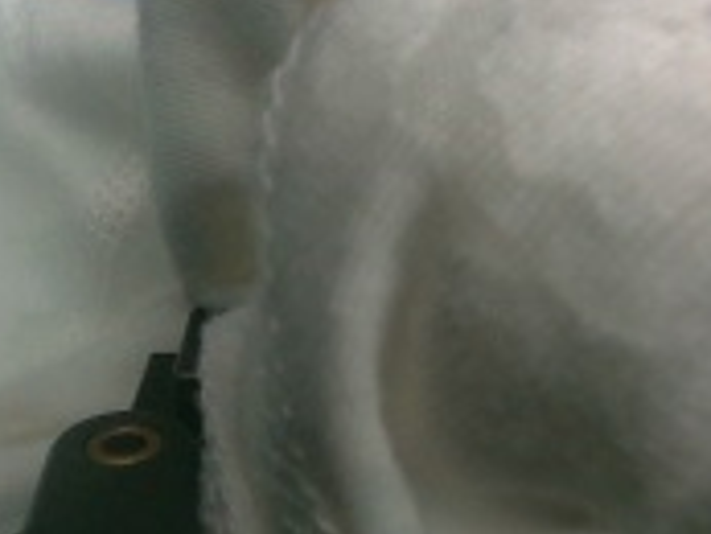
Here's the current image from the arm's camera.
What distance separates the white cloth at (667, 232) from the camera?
6.0cm
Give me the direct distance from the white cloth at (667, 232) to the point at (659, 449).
1.5cm
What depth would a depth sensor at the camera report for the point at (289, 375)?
7.4cm
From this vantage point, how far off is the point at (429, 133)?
6.6cm
